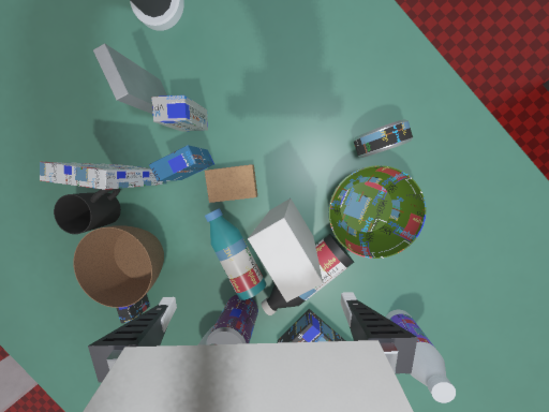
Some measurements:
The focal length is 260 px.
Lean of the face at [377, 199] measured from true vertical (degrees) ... 90 deg
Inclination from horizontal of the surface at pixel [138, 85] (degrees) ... 90 deg
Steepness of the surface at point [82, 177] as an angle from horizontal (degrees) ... 0 deg
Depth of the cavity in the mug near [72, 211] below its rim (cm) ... 7.6 cm
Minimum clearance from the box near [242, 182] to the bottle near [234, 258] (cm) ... 1.3 cm
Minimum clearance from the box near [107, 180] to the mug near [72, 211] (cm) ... 1.0 cm
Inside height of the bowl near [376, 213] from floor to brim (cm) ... 6.7 cm
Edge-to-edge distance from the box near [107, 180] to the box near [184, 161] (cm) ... 1.8 cm
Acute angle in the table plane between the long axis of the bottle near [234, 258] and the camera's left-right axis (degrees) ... 63 deg
